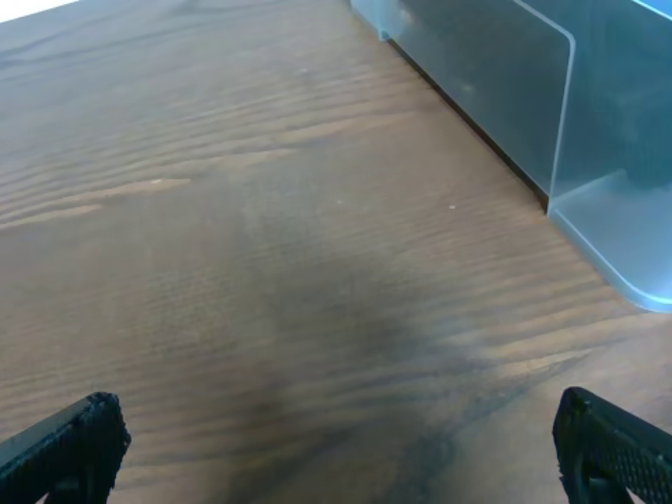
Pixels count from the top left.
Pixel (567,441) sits 9.5 centimetres from the camera.
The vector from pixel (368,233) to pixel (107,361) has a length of 15.4 centimetres.
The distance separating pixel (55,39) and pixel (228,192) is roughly 32.2 centimetres.
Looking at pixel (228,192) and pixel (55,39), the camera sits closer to pixel (228,192).
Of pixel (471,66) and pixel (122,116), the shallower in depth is pixel (471,66).
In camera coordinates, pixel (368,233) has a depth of 25.6 centimetres.
